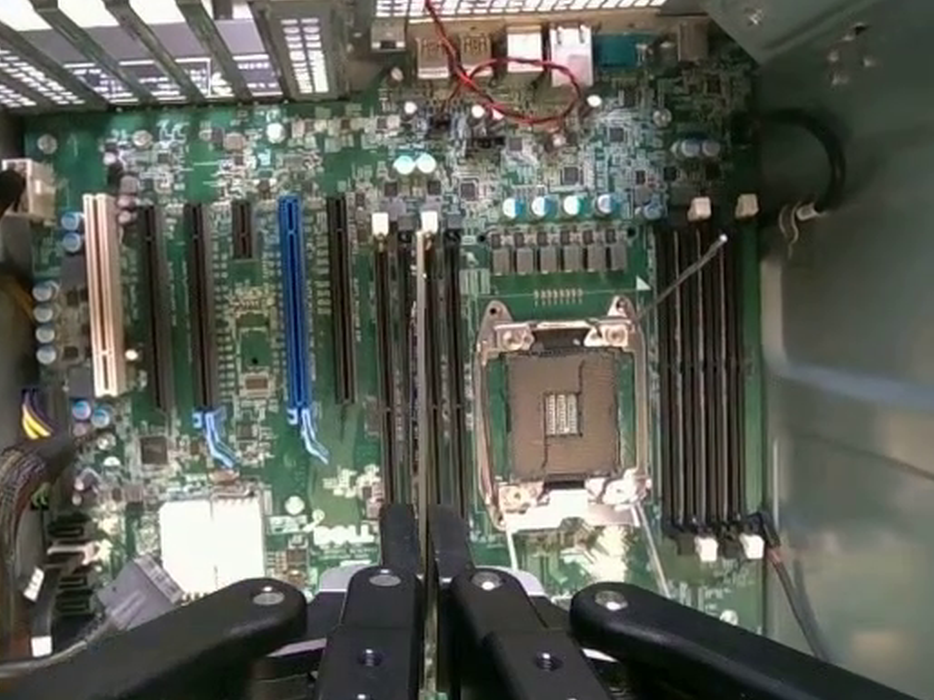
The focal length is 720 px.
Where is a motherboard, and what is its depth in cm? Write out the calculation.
Position in the image: (316, 314)
Opposite edges: (37, 350), (759, 329)
Apparent size = sqrt((759 - 37)**2 + (350 - 329)**2) = 722 px
Real size ~ 31.7 cm
Depth = focal length * real size / apparent size = 720 * 31.7 / 722 = 31.6 cm
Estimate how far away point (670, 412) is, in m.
0.316
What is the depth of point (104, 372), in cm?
30.1
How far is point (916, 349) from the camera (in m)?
0.238
